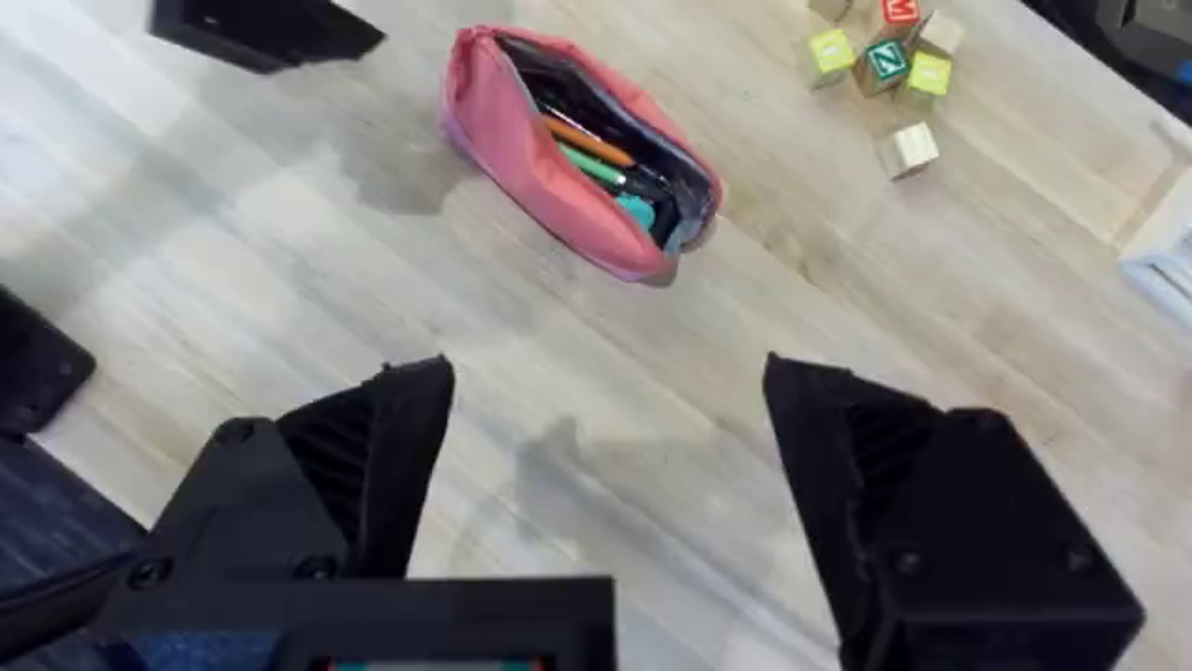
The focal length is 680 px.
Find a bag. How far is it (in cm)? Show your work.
Location: (626, 207)
Endpoints: (455, 45), (697, 244)
Apparent span = √((697 - 455)² + (244 - 45)²) = 313 px
Actual span ≈ 22.2 cm
Depth = focal length × actual span / apparent span = 680 × 22.2 / 313 = 48.2 cm
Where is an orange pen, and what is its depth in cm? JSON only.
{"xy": [593, 146], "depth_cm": 50.1}
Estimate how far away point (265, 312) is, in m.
0.518
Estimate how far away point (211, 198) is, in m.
0.525
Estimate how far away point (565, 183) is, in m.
0.461
